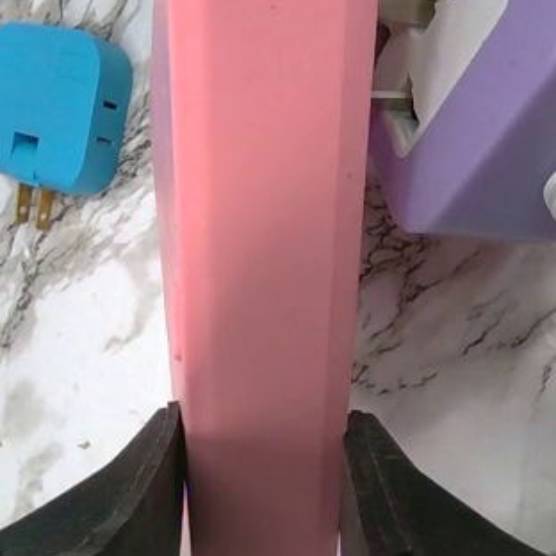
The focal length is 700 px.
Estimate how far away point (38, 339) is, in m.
0.283
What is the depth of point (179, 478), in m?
0.126
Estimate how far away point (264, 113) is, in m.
0.095
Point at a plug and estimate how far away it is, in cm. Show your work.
Position in the image: (56, 84)
Endpoints: (36, 224), (63, 28)
Span in the image = √((63 - 36)² + (224 - 28)²) = 198 px
Actual span ≈ 7.4 cm
Depth = focal length · actual span / span in the image = 700 · 7.4 / 198 = 26.2 cm
